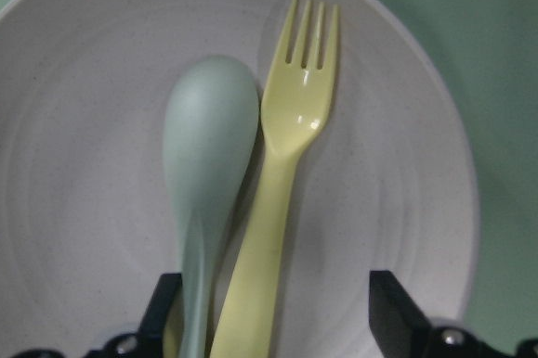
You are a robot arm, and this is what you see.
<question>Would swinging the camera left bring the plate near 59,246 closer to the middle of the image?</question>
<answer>yes</answer>
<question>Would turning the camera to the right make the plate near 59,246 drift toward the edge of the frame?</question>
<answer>yes</answer>
